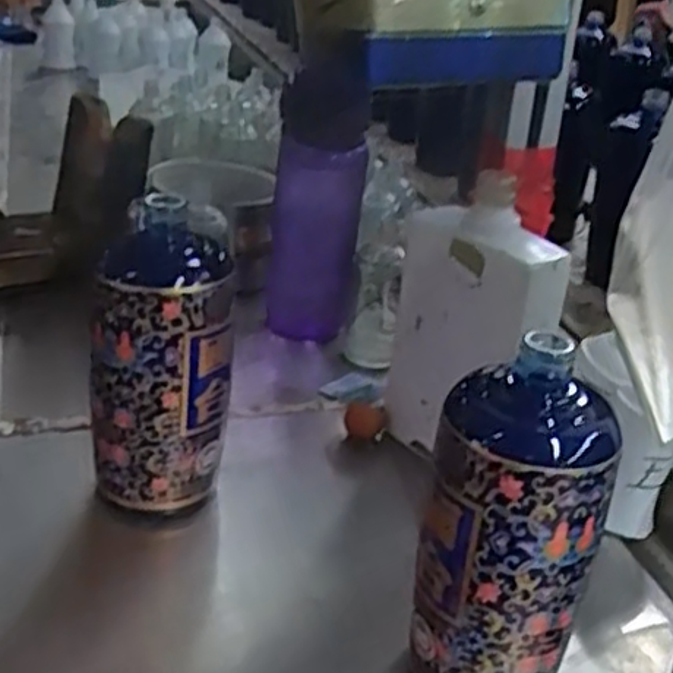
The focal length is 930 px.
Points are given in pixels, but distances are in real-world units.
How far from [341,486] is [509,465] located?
0.840 feet

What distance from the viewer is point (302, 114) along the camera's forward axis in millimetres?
727

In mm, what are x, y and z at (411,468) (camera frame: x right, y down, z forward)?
(55, 96, 678)

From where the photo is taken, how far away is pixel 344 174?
0.77 metres

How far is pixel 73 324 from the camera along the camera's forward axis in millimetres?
816

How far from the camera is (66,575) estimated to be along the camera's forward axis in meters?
0.57

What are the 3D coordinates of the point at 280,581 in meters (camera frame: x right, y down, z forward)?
(-0.036, 0.157, 0.608)

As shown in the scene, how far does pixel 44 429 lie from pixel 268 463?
0.15m

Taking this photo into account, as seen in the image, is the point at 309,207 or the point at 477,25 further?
the point at 309,207

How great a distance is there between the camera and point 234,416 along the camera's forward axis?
68.0 centimetres

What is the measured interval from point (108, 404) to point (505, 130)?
1.020 feet

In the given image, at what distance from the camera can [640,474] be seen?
600mm

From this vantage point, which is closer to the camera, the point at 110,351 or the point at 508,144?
the point at 110,351

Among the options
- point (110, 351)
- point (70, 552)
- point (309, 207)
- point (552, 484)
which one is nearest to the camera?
point (552, 484)

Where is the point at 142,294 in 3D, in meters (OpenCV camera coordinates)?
(-0.105, -0.023, 0.511)

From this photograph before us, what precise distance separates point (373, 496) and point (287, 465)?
0.06 metres

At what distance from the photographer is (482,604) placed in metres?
0.42

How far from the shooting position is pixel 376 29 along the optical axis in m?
0.53

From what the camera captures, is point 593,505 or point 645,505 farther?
point 645,505

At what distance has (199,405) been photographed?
1.799 feet

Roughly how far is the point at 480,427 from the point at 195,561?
9.59 inches

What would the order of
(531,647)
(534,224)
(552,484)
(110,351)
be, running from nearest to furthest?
(552,484) < (531,647) < (110,351) < (534,224)

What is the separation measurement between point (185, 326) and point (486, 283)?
196 millimetres
